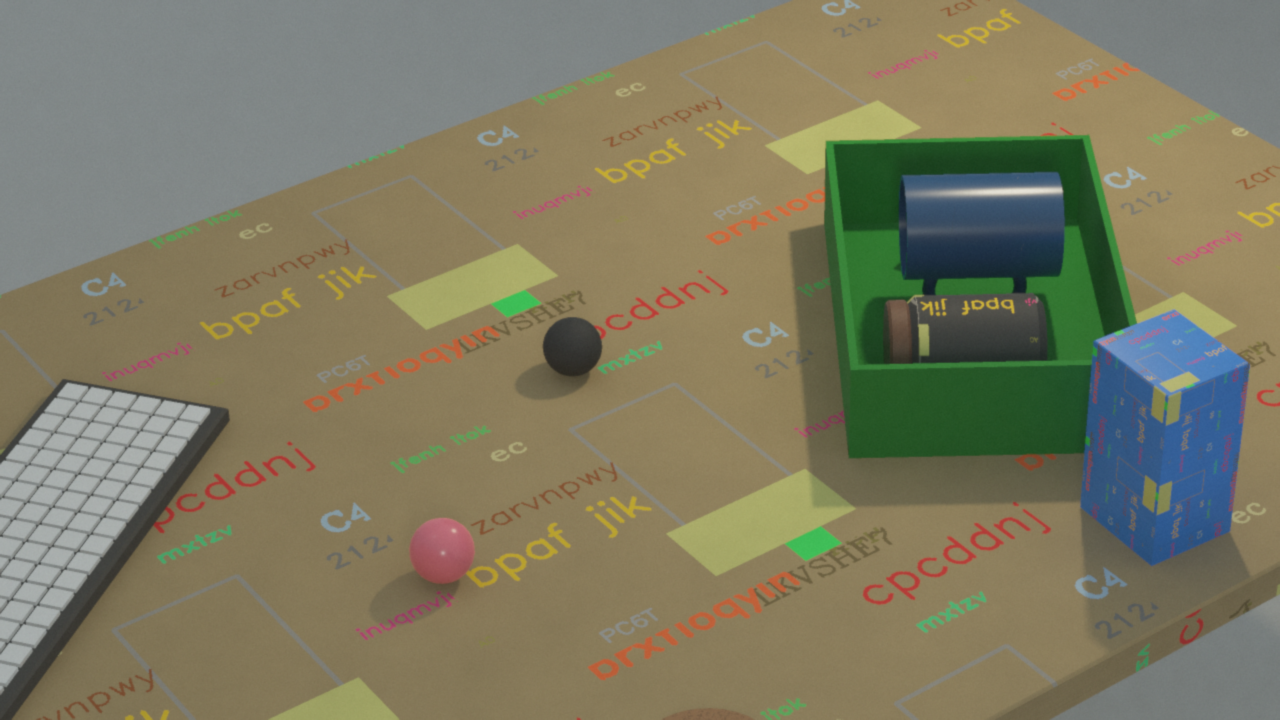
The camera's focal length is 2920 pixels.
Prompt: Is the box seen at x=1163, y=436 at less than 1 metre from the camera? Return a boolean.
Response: False

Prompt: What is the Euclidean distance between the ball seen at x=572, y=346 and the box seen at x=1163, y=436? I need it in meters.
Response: About 0.44 metres apart.

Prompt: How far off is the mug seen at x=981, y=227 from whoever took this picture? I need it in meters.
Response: 2.07 metres.

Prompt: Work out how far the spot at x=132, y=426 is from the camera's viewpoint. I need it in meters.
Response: Close to 2.03 metres.

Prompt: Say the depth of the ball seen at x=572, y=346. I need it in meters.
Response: Roughly 2.07 metres from the viewpoint.

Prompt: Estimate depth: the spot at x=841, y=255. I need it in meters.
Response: It's roughly 2.08 metres from the lens.

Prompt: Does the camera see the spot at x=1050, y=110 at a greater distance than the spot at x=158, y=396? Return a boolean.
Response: True

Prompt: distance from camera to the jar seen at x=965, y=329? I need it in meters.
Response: Looks like 2.02 metres.

